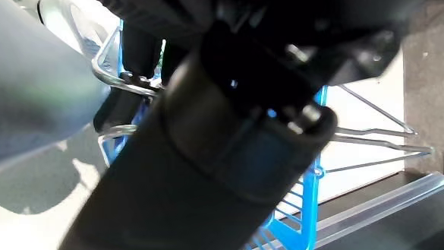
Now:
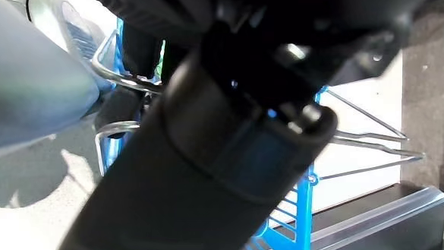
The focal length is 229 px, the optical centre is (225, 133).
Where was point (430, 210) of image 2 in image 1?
[435, 195]
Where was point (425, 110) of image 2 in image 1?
[427, 97]
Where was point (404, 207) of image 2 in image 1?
[409, 194]
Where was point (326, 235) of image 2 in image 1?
[331, 223]
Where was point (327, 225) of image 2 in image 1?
[332, 214]
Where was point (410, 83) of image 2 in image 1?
[411, 71]
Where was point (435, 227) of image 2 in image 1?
[440, 212]
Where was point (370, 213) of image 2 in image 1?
[375, 202]
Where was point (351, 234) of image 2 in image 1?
[357, 222]
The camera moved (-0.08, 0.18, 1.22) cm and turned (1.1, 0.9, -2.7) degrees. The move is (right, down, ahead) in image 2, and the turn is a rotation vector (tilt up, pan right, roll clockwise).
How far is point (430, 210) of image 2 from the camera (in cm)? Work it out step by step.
Match in image 1: (435, 195)
Lens distortion: small
Corrected for the turn = (435, 195) rotated by (-1.1, -0.9, 2.7) degrees = (426, 209)
Shift in x = 426 - 430 = -4 px, too small to triangulate
Depth: about 64.3 cm
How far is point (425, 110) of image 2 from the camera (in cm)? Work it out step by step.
Match in image 1: (427, 97)
Lens distortion: small
Corrected for the turn = (427, 97) rotated by (-1.1, -0.9, 2.7) degrees = (422, 111)
Shift in x = 422 - 425 = -3 px, too small to triangulate
Depth: about 69.8 cm
